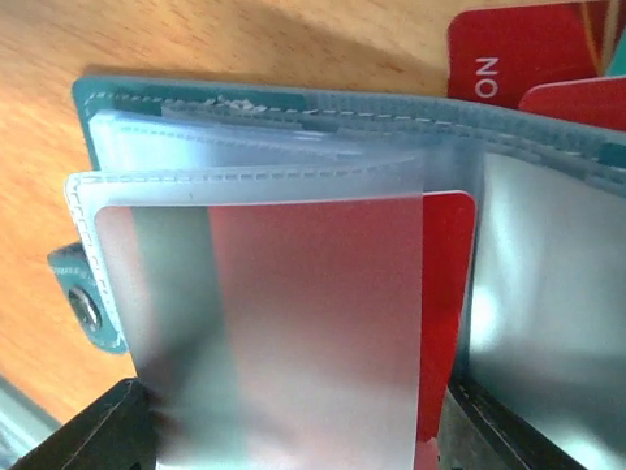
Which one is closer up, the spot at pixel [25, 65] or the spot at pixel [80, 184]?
The spot at pixel [80, 184].

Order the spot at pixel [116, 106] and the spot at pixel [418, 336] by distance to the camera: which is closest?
The spot at pixel [418, 336].

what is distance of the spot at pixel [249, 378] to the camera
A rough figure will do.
8 cm.

